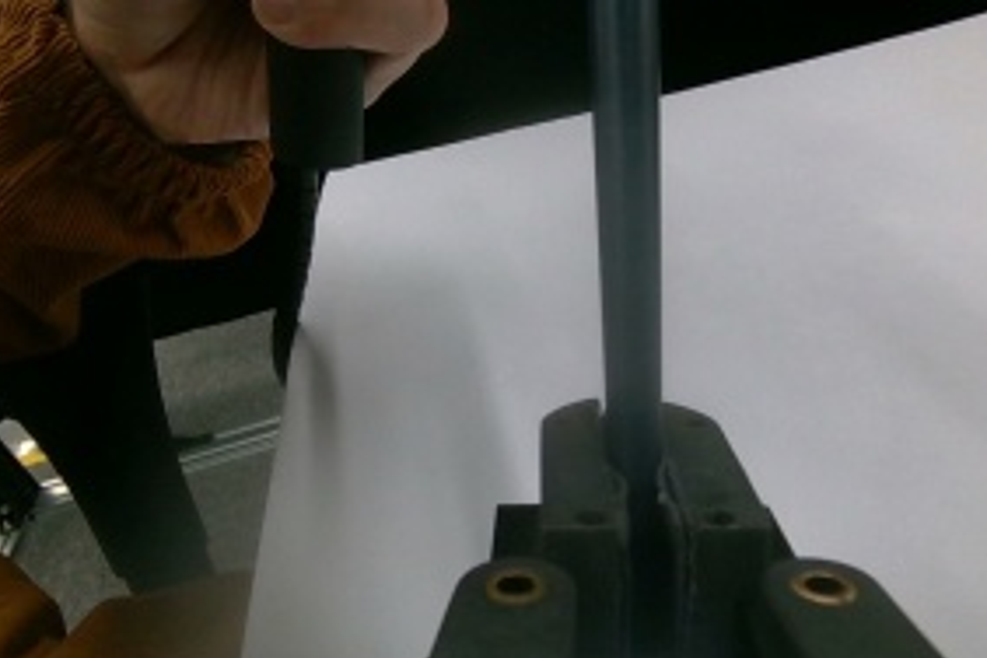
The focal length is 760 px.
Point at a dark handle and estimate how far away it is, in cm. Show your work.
Position in the image: (316, 78)
Opposite edges: (315, 50), (315, 166)
Span in pixels = 166 - 50 = 116 px
Real span ≈ 2.7 cm
Depth = focal length * real span / span in pixels = 760 * 2.7 / 116 = 17.7 cm
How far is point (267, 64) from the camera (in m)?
0.19
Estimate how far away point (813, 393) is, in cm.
26.1
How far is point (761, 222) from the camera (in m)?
0.36
